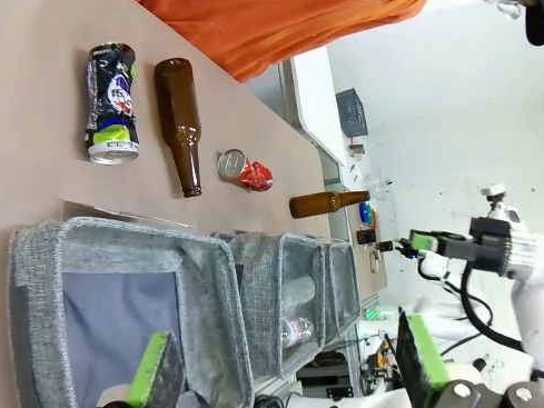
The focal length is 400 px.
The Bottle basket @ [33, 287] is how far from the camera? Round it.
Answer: 26 centimetres
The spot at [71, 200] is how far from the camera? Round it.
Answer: 38 centimetres
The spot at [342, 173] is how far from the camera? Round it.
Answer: 213 centimetres
